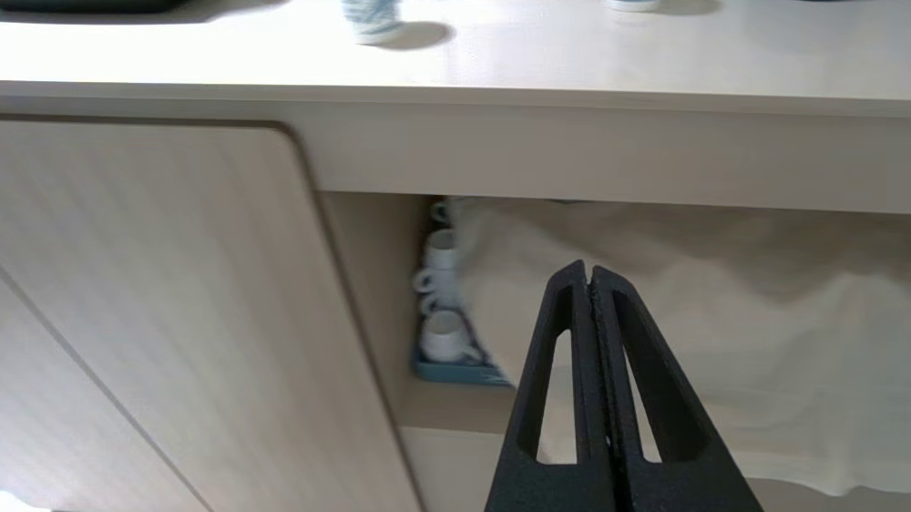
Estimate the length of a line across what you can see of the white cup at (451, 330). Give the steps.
Actual size ≈ 7.3 cm
Edge pixels: (451, 311), (451, 362)
Size in the image = 362 - 311 = 51 px
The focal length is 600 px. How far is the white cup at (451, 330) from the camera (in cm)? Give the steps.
Distance from the camera = focal length * actual size / size in the image = 600 * 7.3 / 51 = 85.9 cm
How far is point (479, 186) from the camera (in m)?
0.533
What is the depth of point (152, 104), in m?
0.509
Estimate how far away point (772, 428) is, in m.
0.777
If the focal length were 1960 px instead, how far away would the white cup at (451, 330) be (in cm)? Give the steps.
Distance from the camera = focal length * actual size / size in the image = 1960 * 7.3 / 51 = 280.5 cm
